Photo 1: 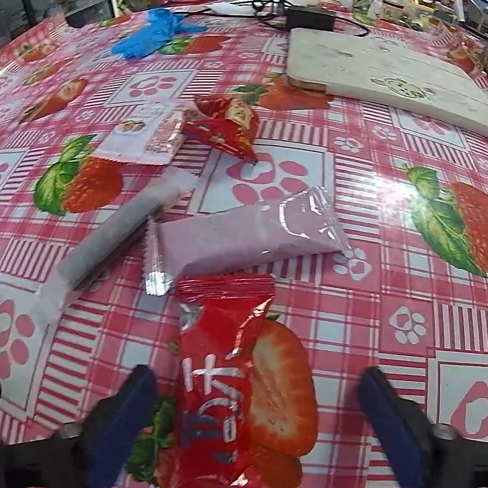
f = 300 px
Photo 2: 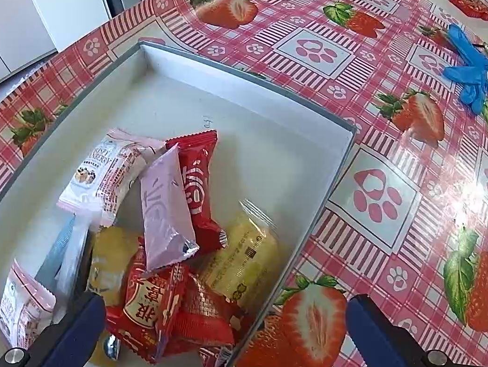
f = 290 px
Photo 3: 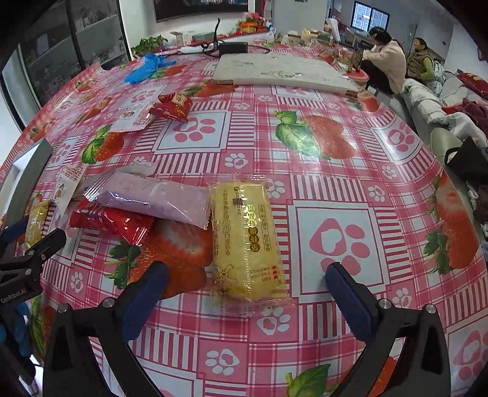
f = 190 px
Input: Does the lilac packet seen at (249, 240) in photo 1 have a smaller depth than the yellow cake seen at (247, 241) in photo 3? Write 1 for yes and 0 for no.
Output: 0
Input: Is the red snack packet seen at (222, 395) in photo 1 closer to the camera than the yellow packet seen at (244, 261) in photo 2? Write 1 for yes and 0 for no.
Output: 1
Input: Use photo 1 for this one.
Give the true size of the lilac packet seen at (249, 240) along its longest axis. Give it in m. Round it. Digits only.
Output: 0.09
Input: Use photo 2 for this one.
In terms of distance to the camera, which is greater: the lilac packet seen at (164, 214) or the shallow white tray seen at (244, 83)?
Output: shallow white tray
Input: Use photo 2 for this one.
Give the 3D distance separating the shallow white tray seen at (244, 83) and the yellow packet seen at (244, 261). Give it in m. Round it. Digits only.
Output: 0.14
